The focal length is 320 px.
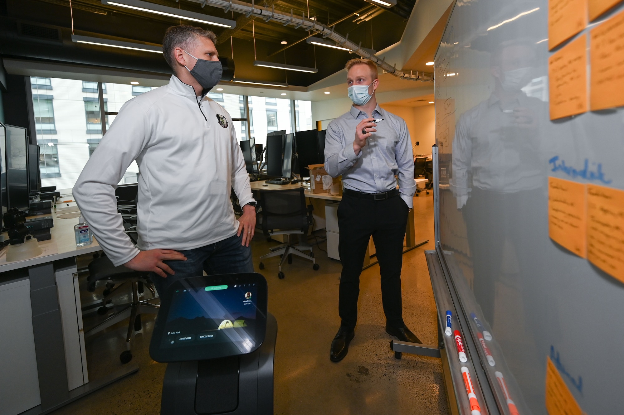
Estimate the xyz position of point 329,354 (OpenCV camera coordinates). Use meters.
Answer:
(0.11, 0.95, 2.10)

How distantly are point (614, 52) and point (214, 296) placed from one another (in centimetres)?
77

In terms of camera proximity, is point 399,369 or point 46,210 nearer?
point 399,369

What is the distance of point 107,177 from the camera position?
1082 millimetres

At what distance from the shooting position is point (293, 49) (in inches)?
358

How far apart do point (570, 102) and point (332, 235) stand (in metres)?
3.36

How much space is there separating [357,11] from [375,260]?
5641 mm

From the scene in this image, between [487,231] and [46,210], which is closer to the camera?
[487,231]

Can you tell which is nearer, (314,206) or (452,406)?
(452,406)

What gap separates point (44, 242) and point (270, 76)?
8081 mm

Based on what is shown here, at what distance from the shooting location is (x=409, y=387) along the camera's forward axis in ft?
5.82

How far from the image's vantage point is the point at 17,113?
619 centimetres

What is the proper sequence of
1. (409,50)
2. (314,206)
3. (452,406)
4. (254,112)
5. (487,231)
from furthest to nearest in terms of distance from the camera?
(254,112), (409,50), (314,206), (452,406), (487,231)

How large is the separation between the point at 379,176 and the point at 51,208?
12.1 ft

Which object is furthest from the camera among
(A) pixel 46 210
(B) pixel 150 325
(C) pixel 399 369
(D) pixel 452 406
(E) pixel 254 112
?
(E) pixel 254 112

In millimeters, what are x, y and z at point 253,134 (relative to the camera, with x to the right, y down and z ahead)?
(-1794, -2248, 9867)

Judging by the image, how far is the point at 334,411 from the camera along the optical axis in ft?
5.38

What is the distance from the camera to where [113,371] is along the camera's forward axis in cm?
202

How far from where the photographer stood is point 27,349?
1.61 meters

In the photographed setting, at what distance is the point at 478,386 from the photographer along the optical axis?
0.75 m

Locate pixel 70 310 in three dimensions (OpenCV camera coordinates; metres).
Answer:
(-1.32, 0.56, 1.75)

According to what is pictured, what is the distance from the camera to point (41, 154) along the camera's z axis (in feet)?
21.6

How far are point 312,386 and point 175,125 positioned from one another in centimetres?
154
